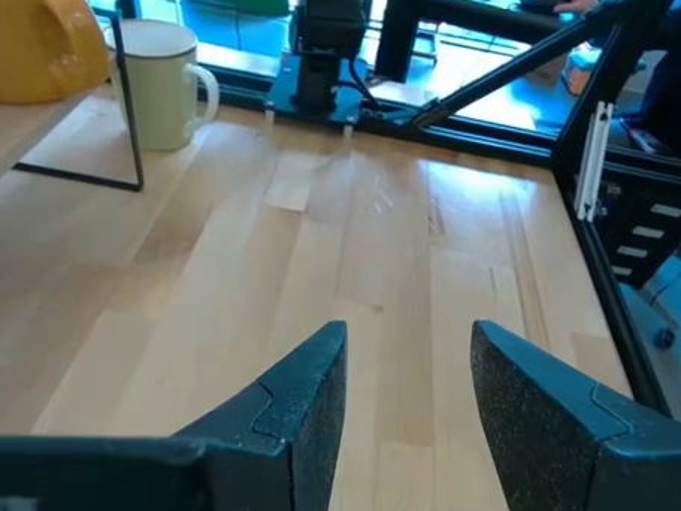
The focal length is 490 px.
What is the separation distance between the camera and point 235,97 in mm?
675

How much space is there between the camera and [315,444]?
71mm

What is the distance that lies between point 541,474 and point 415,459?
316 mm

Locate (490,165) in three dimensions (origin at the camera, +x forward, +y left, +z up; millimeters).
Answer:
(679, -214, 129)

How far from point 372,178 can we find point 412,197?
58mm

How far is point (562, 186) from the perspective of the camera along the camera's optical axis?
668 millimetres

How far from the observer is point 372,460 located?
14.05 inches

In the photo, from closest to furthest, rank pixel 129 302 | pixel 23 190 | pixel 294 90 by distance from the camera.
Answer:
1. pixel 129 302
2. pixel 23 190
3. pixel 294 90

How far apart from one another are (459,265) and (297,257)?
17.4 centimetres

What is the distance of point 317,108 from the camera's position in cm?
66.1

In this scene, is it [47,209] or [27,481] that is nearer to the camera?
[27,481]

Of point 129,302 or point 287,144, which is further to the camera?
point 287,144

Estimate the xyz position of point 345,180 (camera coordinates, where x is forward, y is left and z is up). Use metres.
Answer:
(0.599, -0.007, 0.093)

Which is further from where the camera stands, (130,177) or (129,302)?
(130,177)

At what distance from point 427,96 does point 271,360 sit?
1.703ft

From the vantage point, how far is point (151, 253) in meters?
0.469

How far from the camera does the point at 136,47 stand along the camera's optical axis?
0.499 meters

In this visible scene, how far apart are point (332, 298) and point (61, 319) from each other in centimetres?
22.9

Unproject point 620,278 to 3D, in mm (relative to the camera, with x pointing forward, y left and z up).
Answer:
(804, -481, -40)

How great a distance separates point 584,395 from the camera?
0.225 ft

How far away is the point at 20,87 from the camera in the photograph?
338 mm

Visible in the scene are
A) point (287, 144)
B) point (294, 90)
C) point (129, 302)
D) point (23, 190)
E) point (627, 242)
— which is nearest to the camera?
point (129, 302)

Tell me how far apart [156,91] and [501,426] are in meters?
0.527
